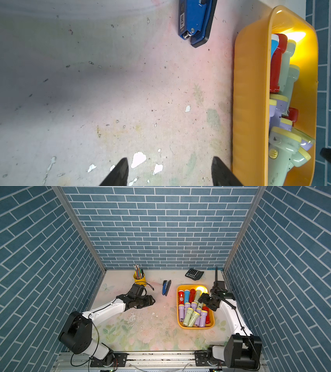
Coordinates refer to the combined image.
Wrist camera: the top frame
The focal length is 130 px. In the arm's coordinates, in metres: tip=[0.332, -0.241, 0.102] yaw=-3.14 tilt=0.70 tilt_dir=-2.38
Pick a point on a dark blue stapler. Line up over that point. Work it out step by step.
Dark blue stapler: at (197, 0)
Spot straight below the gripper: (134, 126)
Error right in the picture ≈ 0.079 m
Error up in the picture ≈ 0.160 m
Picture right, in the arm's axes = (cos(yaw), sin(yaw)) = (cos(-3.14), sin(-3.14)) = (-1.000, -0.002)
Picture up, in the arm's axes = (-sin(yaw), cos(yaw)) = (0.002, -1.000)
Move = error right * picture right + error up * picture up = 0.079 * (-1.000, -0.002) + 0.160 * (0.002, -1.000) = (-0.079, -0.160) m
New position = tip + move = (0.332, -0.241) + (-0.079, -0.160) = (0.253, -0.401) m
Distance to move = sqrt((-0.079)^2 + (-0.160)^2) = 0.178 m
Already lined up (within 0.02 m)? 0.178 >= 0.02, so no
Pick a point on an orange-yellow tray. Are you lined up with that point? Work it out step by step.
Orange-yellow tray: at (249, 101)
Spot straight below the gripper: (134, 126)
Error right in the picture ≈ 0.179 m
Error up in the picture ≈ 0.023 m
Picture right, in the arm's axes = (cos(yaw), sin(yaw)) = (cos(-3.14), sin(-3.14)) = (-1.000, -0.002)
Picture up, in the arm's axes = (-sin(yaw), cos(yaw)) = (0.002, -1.000)
Move = error right * picture right + error up * picture up = 0.179 * (-1.000, -0.002) + 0.023 * (0.002, -1.000) = (-0.179, -0.023) m
New position = tip + move = (0.332, -0.241) + (-0.179, -0.023) = (0.153, -0.264) m
Distance to move = sqrt((-0.179)^2 + (-0.023)^2) = 0.180 m
Lined up (within 0.02 m)? 0.180 >= 0.02, so no
